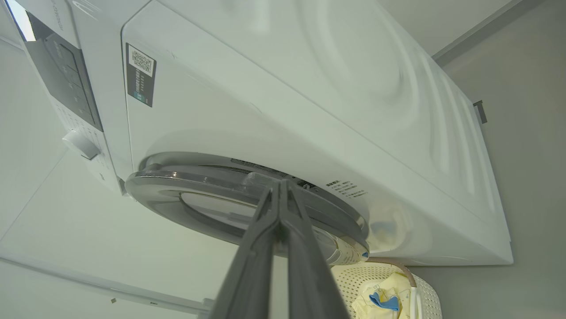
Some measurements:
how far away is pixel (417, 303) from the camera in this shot approx. 45.1 cm
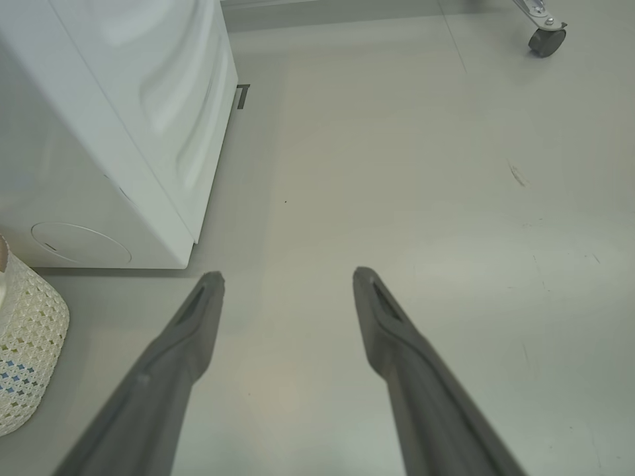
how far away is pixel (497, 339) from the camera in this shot approx. 36.9 cm
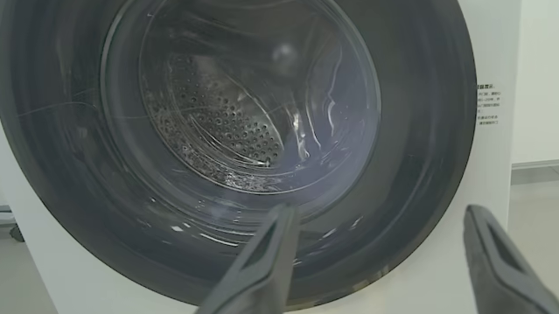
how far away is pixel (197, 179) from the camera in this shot approx. 55.0 cm
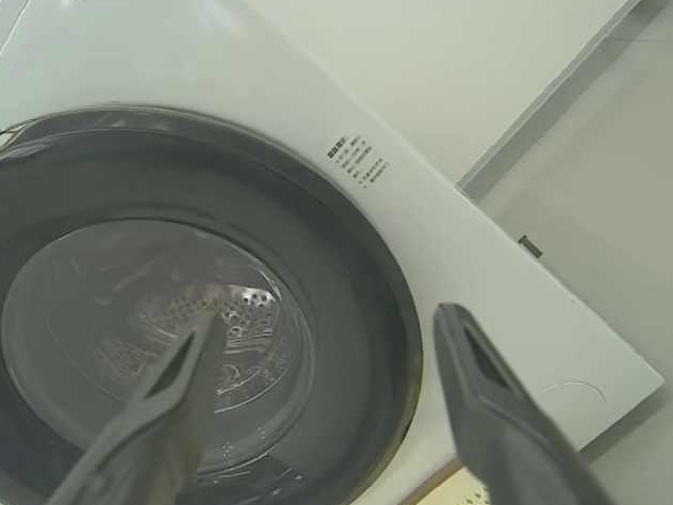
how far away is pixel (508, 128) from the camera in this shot approx. 107.2 cm
